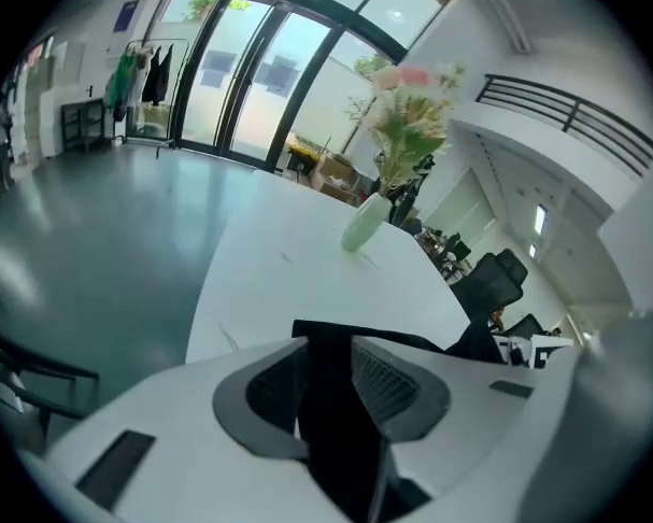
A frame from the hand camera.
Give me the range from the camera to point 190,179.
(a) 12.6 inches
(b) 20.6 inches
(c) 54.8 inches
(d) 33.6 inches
(c)
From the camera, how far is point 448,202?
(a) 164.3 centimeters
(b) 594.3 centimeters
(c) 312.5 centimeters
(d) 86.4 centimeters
(c)
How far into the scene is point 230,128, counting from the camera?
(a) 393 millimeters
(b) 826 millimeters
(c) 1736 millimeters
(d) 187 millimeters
(c)
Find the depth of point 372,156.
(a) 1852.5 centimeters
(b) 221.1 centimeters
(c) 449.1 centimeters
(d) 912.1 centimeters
(b)
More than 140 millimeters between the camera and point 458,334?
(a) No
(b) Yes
(b)
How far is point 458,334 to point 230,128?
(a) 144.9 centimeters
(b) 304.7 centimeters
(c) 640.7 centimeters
(b)
